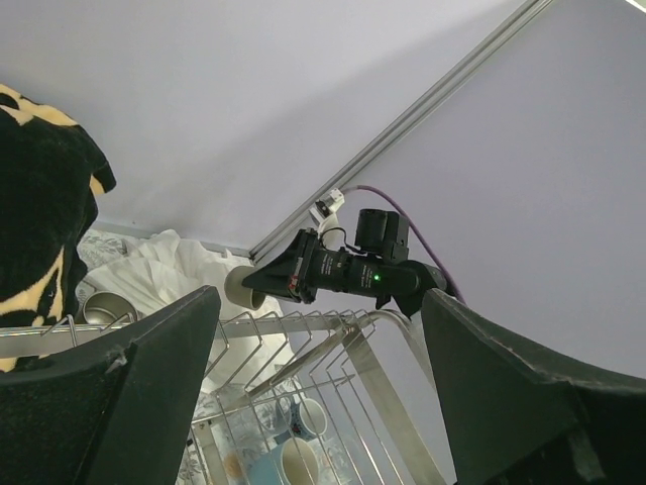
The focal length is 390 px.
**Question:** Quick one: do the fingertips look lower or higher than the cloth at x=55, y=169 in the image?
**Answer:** lower

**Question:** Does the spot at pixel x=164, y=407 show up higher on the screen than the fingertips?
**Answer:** no

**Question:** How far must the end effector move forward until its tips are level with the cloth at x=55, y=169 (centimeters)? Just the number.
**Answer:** 26.2

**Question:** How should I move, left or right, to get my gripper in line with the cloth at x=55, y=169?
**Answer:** left

